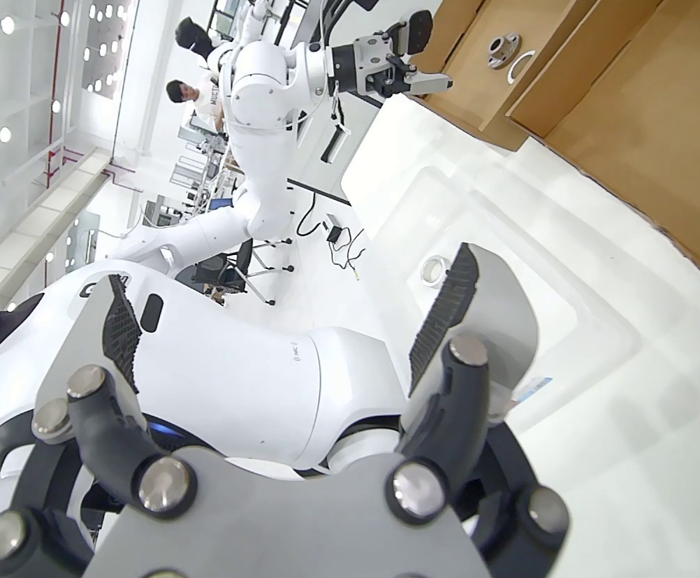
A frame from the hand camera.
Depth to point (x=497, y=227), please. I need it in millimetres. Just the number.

464

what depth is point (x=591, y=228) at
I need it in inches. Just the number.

14.5

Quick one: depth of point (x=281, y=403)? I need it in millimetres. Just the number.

481

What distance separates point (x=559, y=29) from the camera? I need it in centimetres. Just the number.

37.1

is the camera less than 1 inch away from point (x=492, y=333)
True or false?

False.

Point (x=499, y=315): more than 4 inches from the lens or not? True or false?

False.

